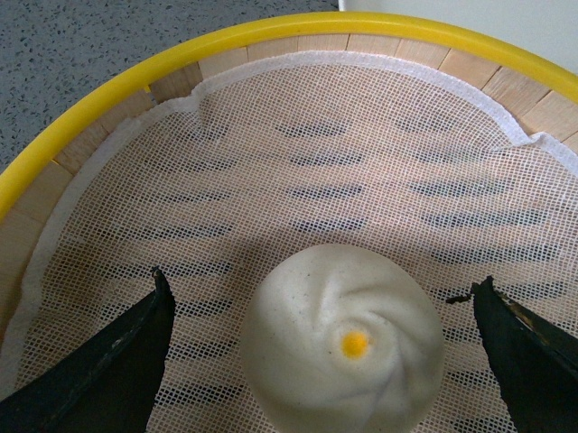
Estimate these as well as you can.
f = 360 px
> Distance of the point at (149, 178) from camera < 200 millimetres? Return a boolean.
true
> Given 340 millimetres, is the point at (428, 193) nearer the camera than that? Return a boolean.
true
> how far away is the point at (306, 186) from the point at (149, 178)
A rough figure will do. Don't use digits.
fifty-six millimetres
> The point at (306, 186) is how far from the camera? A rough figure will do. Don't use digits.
one hundred thirty-five millimetres
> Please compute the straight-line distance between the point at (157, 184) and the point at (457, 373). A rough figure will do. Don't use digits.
one hundred eighteen millimetres
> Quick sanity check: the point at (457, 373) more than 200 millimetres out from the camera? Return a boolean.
false
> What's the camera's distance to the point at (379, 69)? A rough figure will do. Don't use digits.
one hundred thirty-one millimetres
